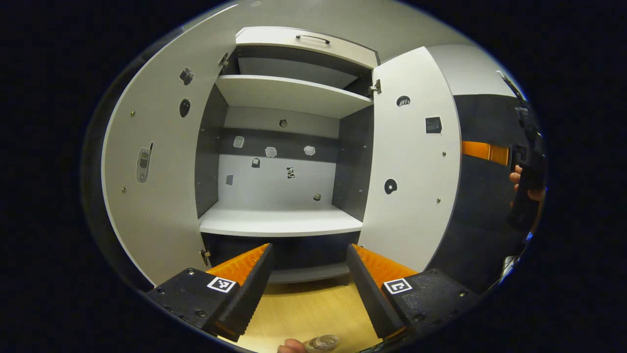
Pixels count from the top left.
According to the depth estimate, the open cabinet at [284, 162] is 59.8 cm from the camera.
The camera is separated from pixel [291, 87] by 37.1 cm.
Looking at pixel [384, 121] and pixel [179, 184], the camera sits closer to pixel [179, 184].
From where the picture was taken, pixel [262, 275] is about 9.8 cm away.
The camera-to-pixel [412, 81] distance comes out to 24.4 cm.
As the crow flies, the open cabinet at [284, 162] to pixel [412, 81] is 53.0 cm.
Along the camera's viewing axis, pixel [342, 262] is 45.2 cm out.
